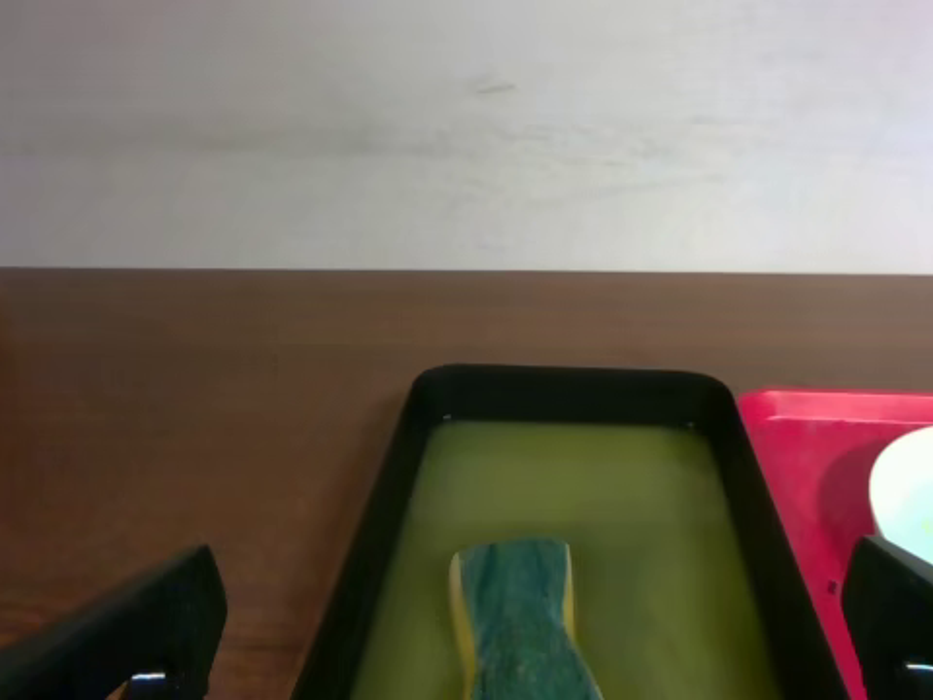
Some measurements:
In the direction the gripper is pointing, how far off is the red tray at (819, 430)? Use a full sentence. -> Projected onto the approach axis, the distance from the fingertips to the red tray at (819, 430) comes to 10.6 inches.
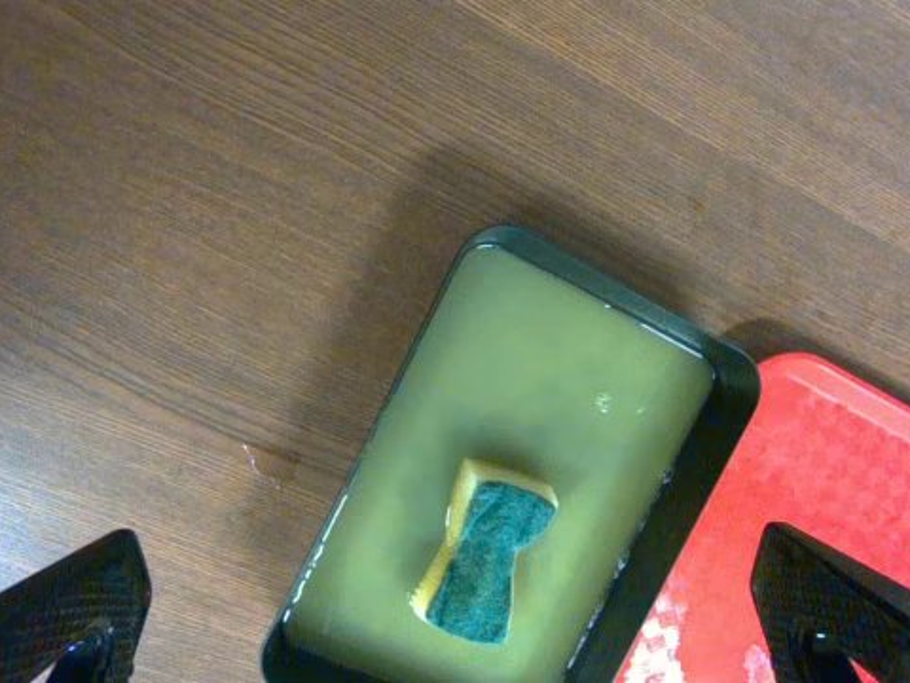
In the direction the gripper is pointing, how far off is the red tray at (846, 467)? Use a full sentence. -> Projected onto the approach axis, the distance from the fingertips to the red tray at (846, 467) comes to 9.9 inches.
